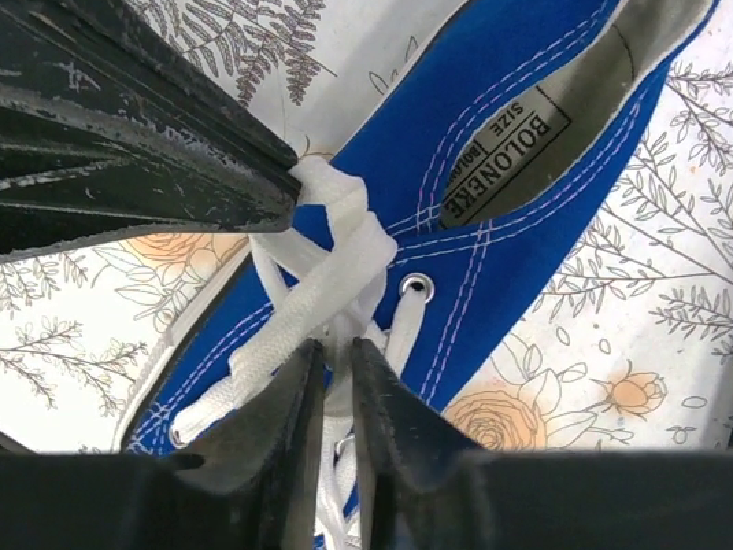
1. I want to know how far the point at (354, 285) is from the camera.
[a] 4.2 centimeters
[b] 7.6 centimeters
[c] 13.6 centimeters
c
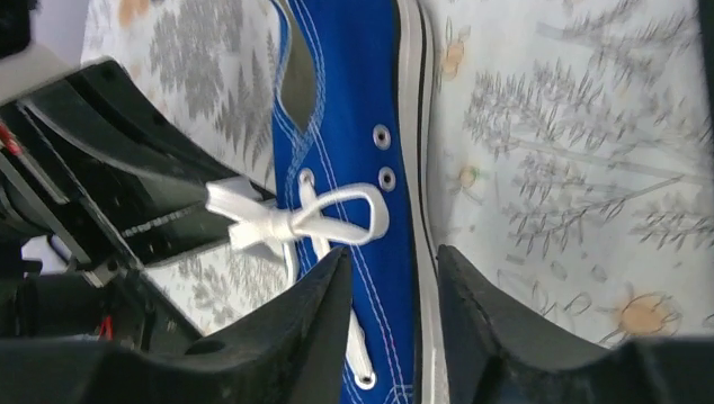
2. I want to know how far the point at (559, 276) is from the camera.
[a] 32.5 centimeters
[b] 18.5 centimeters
b
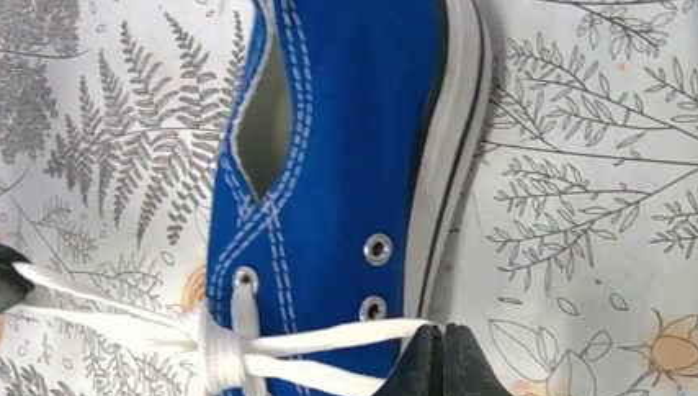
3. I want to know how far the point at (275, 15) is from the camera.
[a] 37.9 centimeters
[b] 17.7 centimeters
b
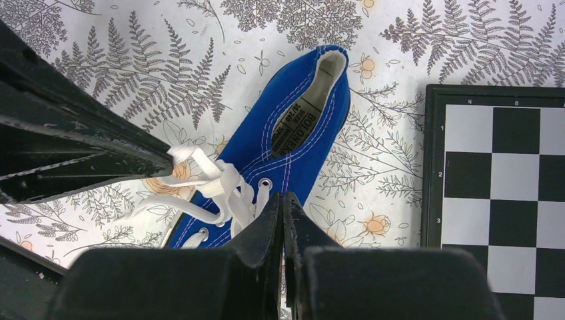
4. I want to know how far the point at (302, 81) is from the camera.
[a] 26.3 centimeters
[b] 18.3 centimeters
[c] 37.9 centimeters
b
